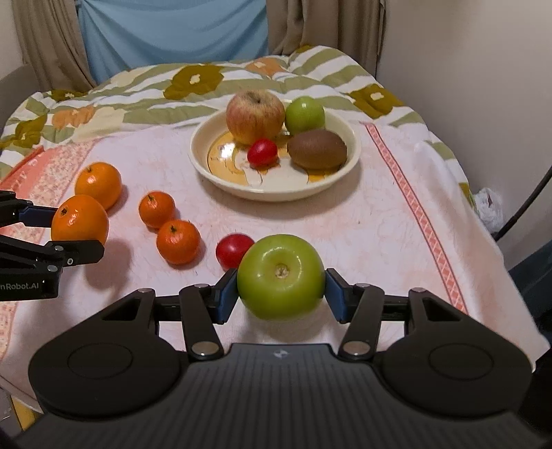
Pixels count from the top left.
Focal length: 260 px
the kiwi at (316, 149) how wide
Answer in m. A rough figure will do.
0.06 m.
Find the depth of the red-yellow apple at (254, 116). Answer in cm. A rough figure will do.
27 cm.
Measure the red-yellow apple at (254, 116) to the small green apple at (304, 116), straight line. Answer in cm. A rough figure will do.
6 cm.
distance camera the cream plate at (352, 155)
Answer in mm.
265 mm.
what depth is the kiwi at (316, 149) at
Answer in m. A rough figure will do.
0.26 m.
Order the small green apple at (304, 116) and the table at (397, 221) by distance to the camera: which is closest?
The table.
